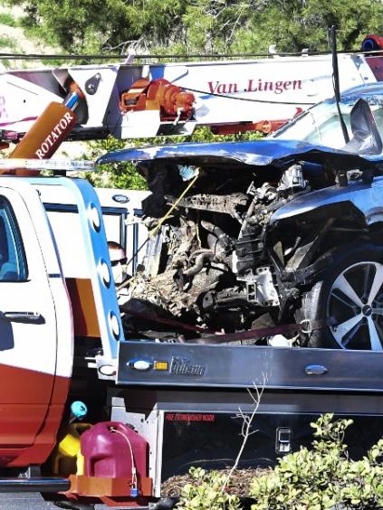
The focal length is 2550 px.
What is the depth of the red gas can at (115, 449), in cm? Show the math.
Opposite edges: (81, 449), (148, 449)
Actual span ~ 31.0 cm
Span in pixels = 148 - 81 = 67 px
Depth = focal length * actual span / span in pixels = 2550 * 31.0 / 67 = 1179.9 cm
